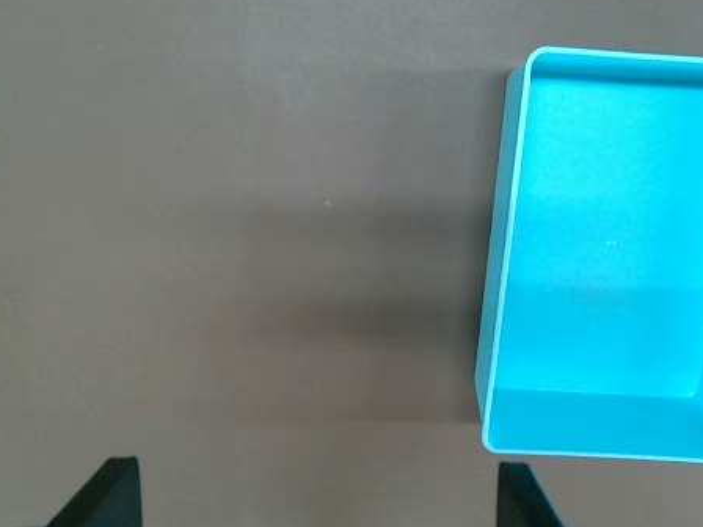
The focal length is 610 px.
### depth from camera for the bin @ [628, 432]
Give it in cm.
~53.1 centimeters

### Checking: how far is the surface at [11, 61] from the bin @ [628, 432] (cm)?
~63.2 centimeters

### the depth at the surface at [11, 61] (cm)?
~53.1 centimeters

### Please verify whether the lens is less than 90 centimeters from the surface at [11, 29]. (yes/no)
yes

